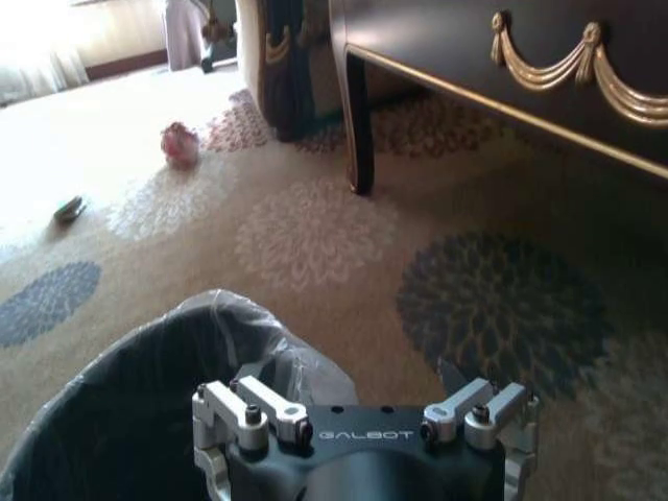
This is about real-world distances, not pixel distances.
<question>What's the spatial distance between the point at (80,243) and the point at (380,92)?</question>
<answer>~115.2 centimetres</answer>
<question>how much farther is the point at (380,92) compared to the point at (622,476)</question>
<answer>Approximately 100.6 centimetres.</answer>
<question>Give me the depth of the point at (444,143).</question>
<answer>It's about 115.7 centimetres away.</answer>
<question>Checking: how far is the point at (80,243) from my camera right now?</question>
<answer>103.9 centimetres.</answer>
